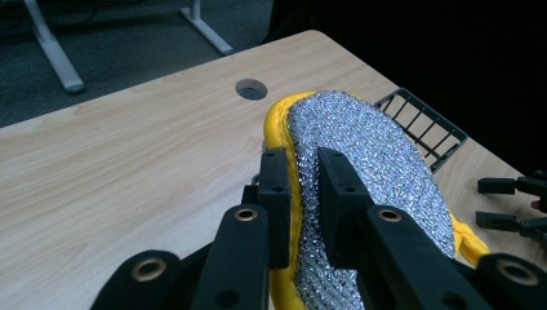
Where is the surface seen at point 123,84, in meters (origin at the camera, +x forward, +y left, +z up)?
(1.244, 0.672, 0.316)

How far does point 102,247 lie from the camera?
25.4 cm

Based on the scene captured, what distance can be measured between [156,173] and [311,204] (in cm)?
25.9

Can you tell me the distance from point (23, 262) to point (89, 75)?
1.252 m

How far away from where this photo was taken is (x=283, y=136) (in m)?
0.120

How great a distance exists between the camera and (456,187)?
39.0 centimetres

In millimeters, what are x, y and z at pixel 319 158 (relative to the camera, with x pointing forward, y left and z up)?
(99, -16, -1)

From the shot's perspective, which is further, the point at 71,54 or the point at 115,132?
the point at 71,54

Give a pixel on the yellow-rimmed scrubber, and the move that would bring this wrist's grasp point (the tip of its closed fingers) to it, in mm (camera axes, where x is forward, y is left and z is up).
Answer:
[368, 168], offset (2, -30, 2)

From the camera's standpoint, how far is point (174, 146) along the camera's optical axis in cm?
33.6

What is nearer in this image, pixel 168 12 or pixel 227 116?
pixel 227 116

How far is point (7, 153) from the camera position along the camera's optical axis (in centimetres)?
28.9

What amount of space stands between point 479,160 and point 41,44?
1665 millimetres

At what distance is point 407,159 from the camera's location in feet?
0.447

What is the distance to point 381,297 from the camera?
0.216 feet

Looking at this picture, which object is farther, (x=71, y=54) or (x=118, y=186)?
(x=71, y=54)

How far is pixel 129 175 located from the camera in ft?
0.991

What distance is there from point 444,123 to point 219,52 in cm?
139.7
